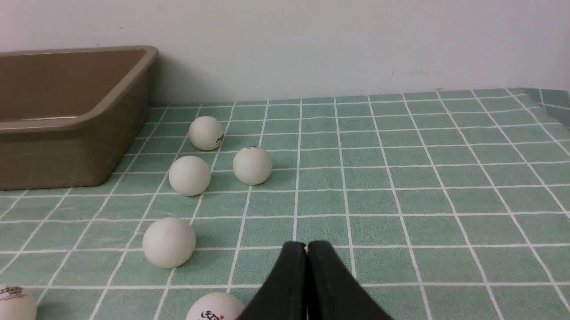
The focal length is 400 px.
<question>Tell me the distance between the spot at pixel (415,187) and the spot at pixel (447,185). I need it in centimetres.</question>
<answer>3.2 centimetres</answer>
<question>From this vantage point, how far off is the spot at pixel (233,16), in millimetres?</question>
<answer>527 millimetres</answer>
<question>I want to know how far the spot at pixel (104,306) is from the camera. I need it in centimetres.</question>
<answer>30.3 centimetres</answer>
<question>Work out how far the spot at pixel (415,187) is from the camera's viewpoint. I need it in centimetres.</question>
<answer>40.2 centimetres</answer>
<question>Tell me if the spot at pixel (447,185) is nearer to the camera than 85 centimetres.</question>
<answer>Yes</answer>
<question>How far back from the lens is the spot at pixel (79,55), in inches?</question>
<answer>20.9 inches</answer>
